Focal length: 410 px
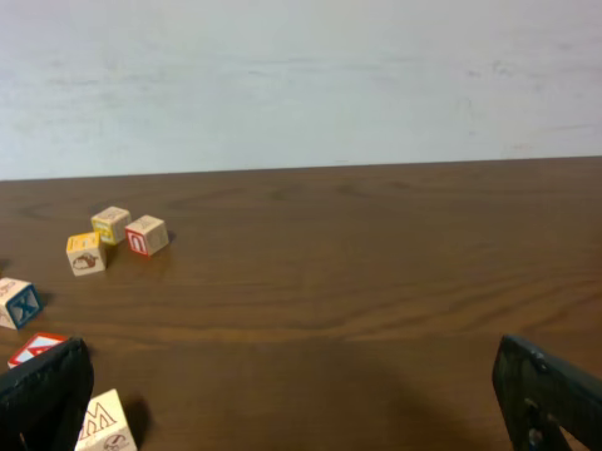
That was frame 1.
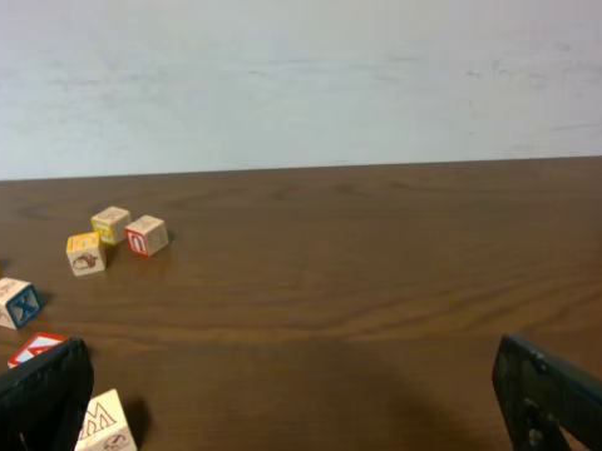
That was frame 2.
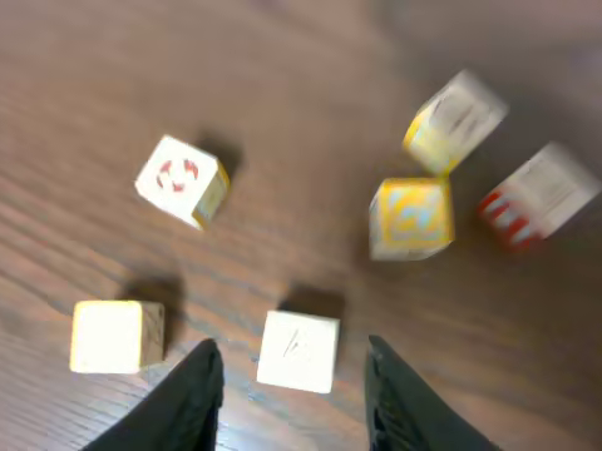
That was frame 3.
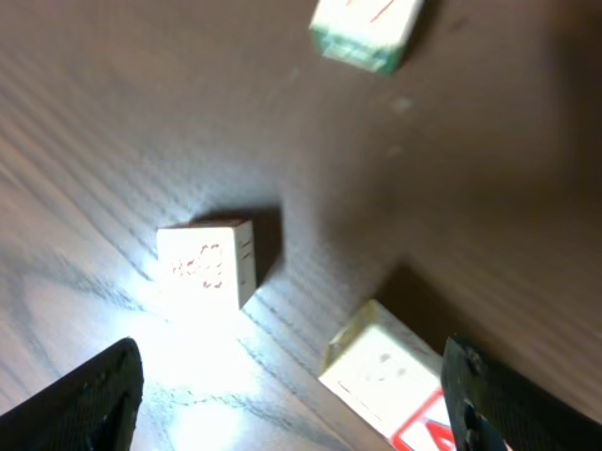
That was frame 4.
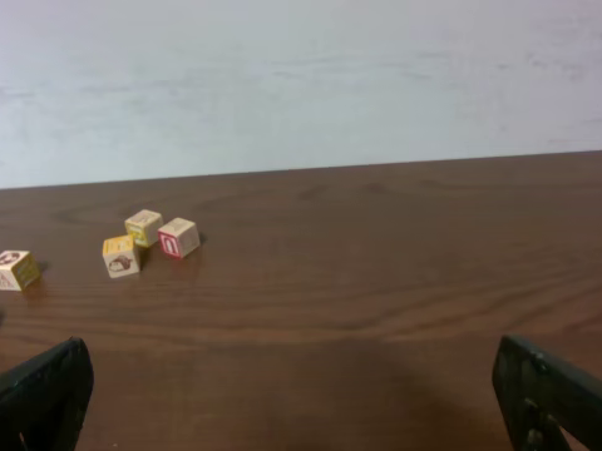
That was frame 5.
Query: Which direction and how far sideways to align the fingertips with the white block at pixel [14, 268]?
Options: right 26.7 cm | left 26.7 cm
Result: left 26.7 cm
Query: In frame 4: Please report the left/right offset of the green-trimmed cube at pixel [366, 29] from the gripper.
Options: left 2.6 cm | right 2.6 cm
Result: right 2.6 cm
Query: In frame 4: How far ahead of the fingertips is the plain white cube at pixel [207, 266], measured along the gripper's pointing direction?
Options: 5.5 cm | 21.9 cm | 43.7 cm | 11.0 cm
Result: 5.5 cm
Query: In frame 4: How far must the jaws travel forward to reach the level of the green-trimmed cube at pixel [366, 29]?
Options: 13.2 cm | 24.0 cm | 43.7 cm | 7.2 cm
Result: 7.2 cm
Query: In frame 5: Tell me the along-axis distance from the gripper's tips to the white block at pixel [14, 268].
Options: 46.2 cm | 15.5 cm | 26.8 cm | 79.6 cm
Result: 26.8 cm
